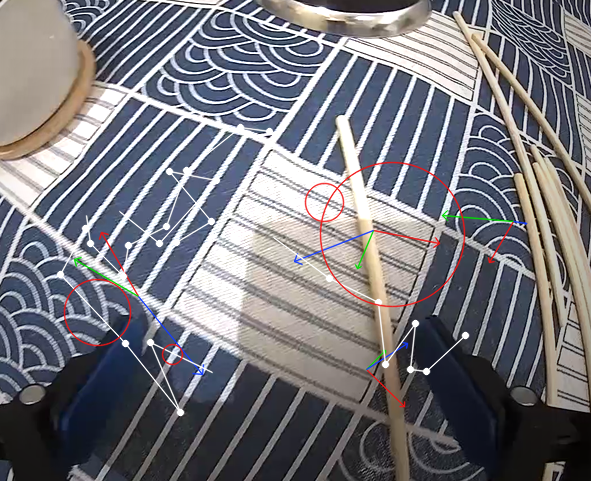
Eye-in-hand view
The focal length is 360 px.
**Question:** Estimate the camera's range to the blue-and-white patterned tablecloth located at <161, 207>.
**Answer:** It's about 12.8 centimetres away.

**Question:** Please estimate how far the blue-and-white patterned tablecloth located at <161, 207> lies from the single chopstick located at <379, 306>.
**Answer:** Around 8.7 centimetres.

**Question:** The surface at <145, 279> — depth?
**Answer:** Depth: 11.8 centimetres.

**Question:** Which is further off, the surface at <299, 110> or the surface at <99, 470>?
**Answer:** The surface at <299, 110>, by depth.

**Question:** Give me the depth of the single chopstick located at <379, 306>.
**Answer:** The single chopstick located at <379, 306> sits about 11.9 centimetres away.

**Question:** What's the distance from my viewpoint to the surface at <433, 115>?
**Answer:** It's 14.9 centimetres away.

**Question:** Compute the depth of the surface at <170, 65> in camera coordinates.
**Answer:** The depth is 15.2 centimetres.

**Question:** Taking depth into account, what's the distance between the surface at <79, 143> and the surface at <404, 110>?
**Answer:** roughly 14.9 centimetres

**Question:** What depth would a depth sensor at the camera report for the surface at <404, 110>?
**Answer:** It's 14.9 centimetres away.

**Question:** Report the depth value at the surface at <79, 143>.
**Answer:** Approximately 13.6 centimetres.

